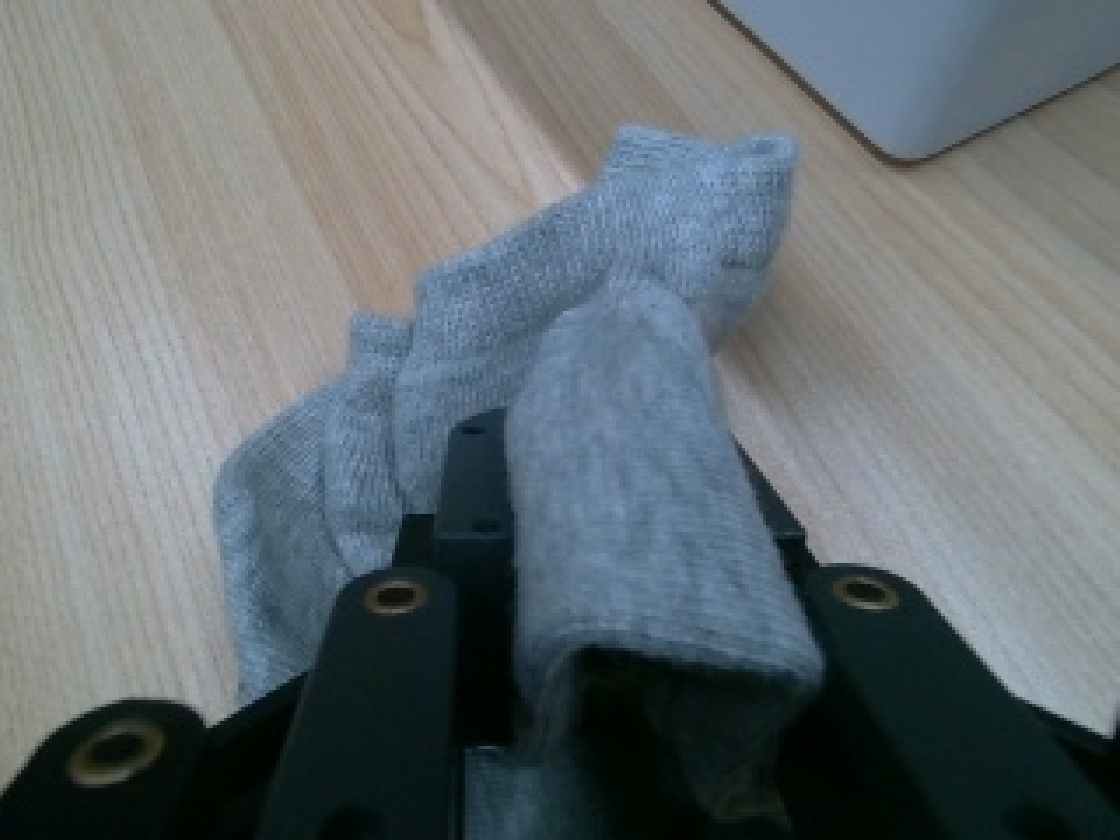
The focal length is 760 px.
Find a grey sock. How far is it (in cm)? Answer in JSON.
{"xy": [652, 586], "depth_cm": 6.4}
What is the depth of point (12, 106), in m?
0.171
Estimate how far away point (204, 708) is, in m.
0.098
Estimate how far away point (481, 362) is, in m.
0.108
